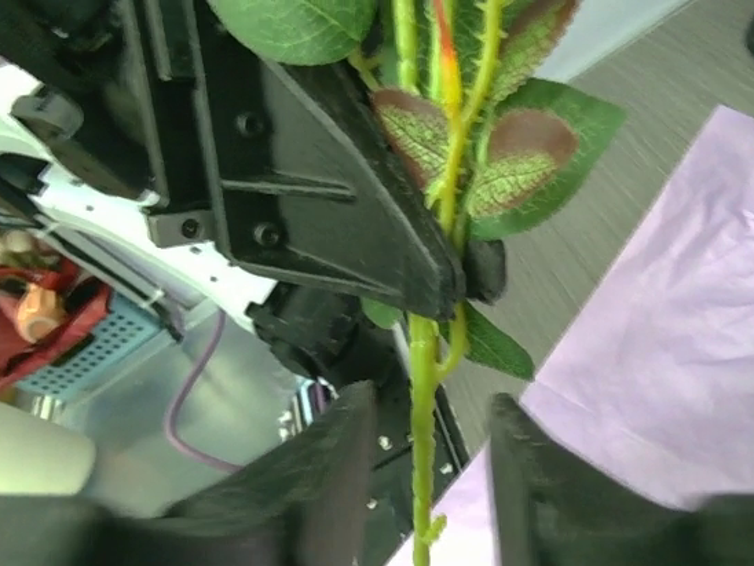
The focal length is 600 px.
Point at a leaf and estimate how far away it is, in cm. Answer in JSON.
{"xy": [304, 33], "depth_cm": 13.4}
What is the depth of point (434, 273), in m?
0.13
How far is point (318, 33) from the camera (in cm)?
13.5
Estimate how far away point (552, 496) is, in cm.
8.0
